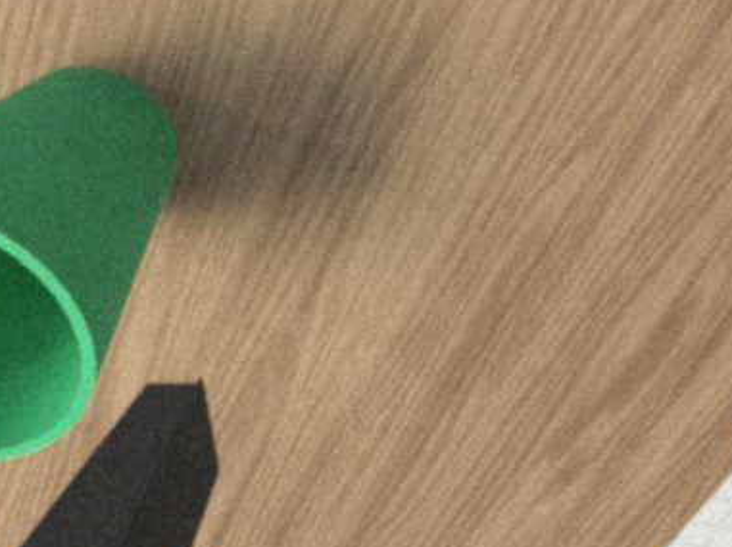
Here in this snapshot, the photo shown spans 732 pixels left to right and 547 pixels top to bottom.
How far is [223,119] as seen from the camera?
0.30 metres

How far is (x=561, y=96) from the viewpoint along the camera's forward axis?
283 mm

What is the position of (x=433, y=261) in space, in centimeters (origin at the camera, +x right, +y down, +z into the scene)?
(2.4, -0.4, 32.1)

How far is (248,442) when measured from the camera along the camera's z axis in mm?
377

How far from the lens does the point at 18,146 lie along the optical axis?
234 millimetres

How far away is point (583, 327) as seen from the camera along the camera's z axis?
0.33 meters

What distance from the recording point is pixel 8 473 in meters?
0.40

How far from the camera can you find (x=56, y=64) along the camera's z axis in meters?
0.30

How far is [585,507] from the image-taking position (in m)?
0.38

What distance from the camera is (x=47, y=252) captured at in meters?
0.21
